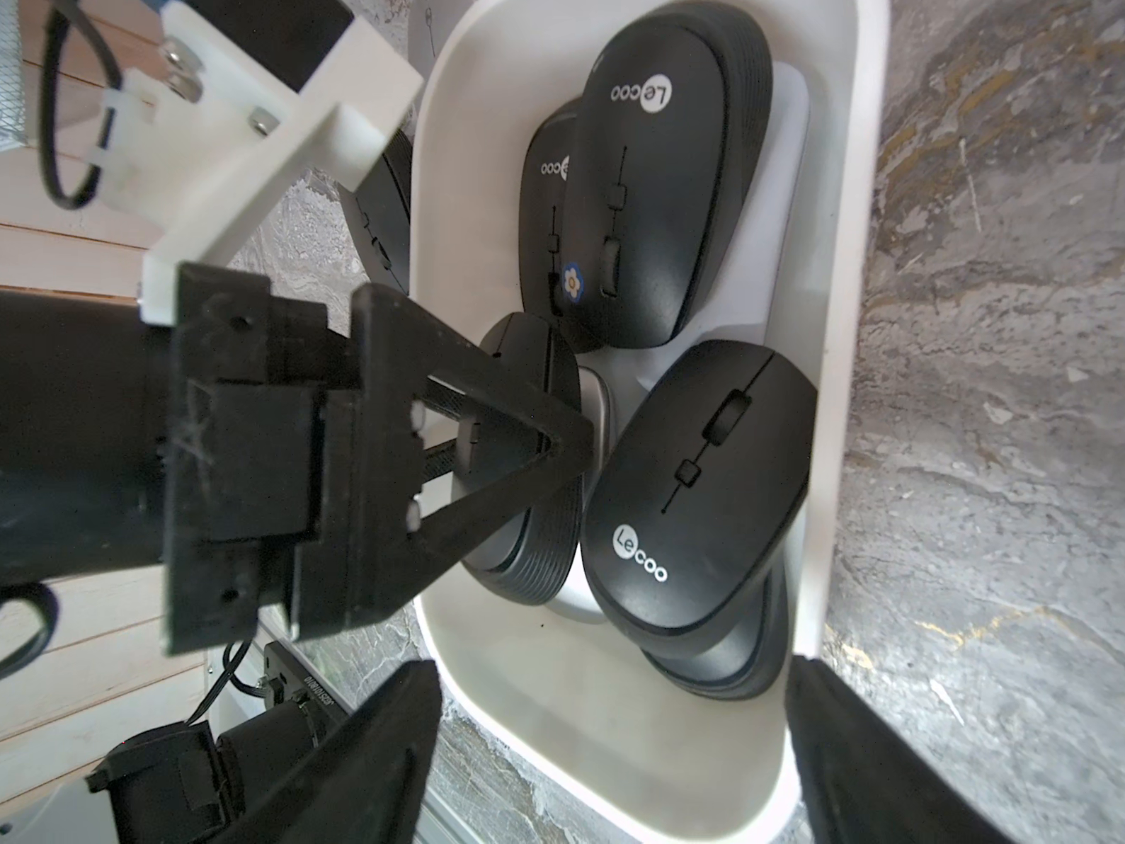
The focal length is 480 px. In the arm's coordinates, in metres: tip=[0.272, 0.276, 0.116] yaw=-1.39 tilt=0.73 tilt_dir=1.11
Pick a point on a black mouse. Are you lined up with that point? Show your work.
Black mouse: at (674, 110)
Where the gripper would land if lowered straight down: (714, 601)
Gap right in the image ≈ -0.013 m
Gap up in the image ≈ 0.126 m
Image right, in the arm's axes = (cos(yaw), sin(yaw)) = (cos(-1.39), sin(-1.39)) = (0.180, -0.984)
Image up, in the arm's axes = (-sin(yaw), cos(yaw)) = (0.984, 0.180)
Move = gap right × image right + gap up × image up = -0.013 × (0.180, -0.984) + 0.126 × (0.984, 0.180) = (0.122, 0.035) m
New position = tip + move = (0.272, 0.276) + (0.122, 0.035) = (0.394, 0.311) m
Distance to move = √(0.122² + 0.035²) = 0.127 m
Lined up (within 0.02 m)? 0.127 ≥ 0.02, so no
